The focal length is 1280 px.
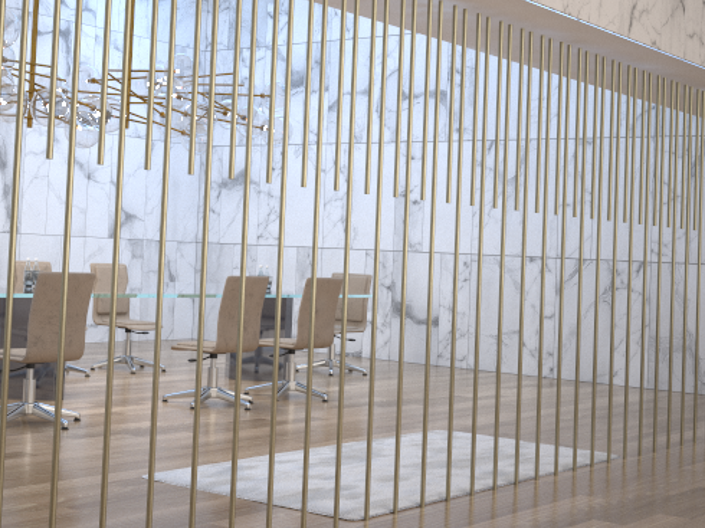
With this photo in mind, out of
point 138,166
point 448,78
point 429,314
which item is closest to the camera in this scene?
point 429,314

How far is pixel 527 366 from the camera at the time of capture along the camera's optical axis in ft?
45.4

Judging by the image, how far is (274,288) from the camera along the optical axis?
12092 mm

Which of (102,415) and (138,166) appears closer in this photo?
(102,415)

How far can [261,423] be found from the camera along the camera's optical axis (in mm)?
8855

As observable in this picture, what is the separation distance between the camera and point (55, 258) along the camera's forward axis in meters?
14.4

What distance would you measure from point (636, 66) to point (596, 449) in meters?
2.51

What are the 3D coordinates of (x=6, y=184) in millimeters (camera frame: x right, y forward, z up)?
(-3818, 13783, 866)

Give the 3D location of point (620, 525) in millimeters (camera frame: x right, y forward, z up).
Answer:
(1223, 6149, -1199)

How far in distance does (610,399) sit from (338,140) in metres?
3.25

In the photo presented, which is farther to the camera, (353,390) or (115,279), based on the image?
(353,390)

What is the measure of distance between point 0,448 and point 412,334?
10.7m

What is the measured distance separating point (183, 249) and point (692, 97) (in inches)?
313

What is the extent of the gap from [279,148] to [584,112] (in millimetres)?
8416

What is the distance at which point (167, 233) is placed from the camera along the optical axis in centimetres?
1600

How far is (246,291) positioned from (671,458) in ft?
10.4

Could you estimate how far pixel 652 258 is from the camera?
13085mm

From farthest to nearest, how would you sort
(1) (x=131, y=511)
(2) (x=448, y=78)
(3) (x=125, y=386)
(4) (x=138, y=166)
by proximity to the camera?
(4) (x=138, y=166)
(2) (x=448, y=78)
(3) (x=125, y=386)
(1) (x=131, y=511)

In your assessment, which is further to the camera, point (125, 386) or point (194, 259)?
point (194, 259)

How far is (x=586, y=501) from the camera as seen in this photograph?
264 inches

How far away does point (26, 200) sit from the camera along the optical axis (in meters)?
14.0

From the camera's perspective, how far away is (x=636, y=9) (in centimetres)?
751

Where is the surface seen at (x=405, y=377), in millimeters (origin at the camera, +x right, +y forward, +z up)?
(504, 12825, -1114)
